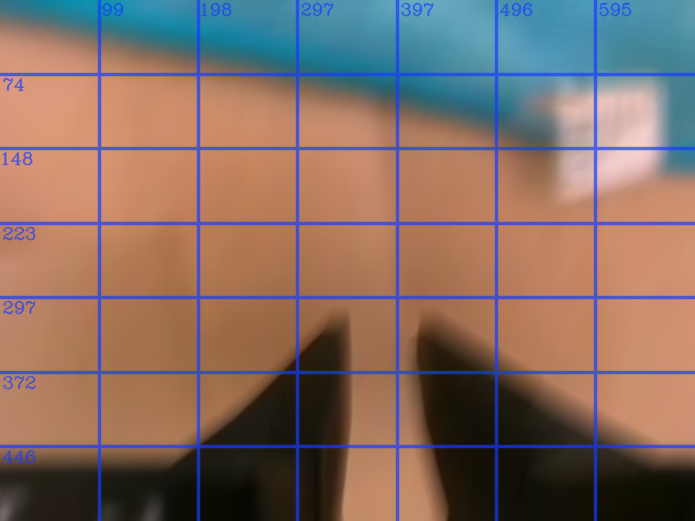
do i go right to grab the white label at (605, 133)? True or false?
True
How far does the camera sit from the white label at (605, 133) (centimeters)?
About 10.6 cm
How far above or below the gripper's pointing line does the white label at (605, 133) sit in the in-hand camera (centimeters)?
Up 4.3 cm
